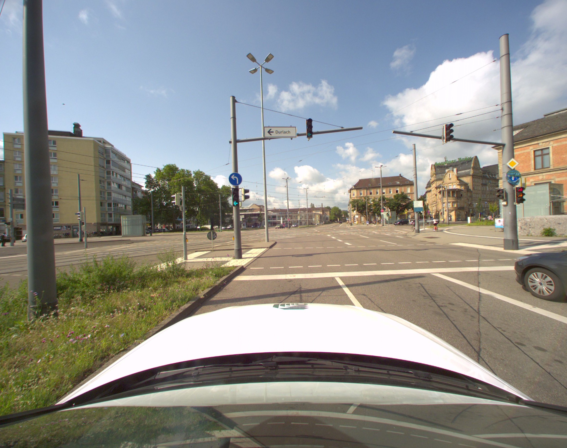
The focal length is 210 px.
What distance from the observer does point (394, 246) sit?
13.3 meters

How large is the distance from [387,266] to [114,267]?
8.24 metres

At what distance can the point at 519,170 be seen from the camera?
90.1 feet

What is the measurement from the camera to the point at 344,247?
13.5m

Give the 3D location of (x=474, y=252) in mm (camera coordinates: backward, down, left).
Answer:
(-10466, 1434, -9219)

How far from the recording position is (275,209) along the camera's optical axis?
195 feet

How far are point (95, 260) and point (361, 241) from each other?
16.4 meters

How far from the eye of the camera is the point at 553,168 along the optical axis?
24986 mm

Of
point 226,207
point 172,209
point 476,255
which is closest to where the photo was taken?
point 476,255

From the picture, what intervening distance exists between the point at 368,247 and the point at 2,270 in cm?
1761

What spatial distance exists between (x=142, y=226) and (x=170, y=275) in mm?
46259

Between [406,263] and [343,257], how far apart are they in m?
2.44

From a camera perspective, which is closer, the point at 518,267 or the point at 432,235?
the point at 518,267

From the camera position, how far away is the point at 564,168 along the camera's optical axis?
24.2 meters

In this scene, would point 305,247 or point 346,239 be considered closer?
point 305,247

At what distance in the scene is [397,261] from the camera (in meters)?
8.27

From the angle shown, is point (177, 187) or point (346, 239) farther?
point (177, 187)

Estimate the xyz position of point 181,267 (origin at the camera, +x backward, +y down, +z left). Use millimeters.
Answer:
(-6067, 1271, 3046)

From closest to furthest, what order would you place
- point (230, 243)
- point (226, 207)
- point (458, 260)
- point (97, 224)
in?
point (458, 260)
point (230, 243)
point (97, 224)
point (226, 207)

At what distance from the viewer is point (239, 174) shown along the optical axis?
956 centimetres

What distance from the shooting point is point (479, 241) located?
565 inches

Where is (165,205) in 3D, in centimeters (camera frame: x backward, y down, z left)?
(-6857, -561, 3932)

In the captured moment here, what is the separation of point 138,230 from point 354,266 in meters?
47.1
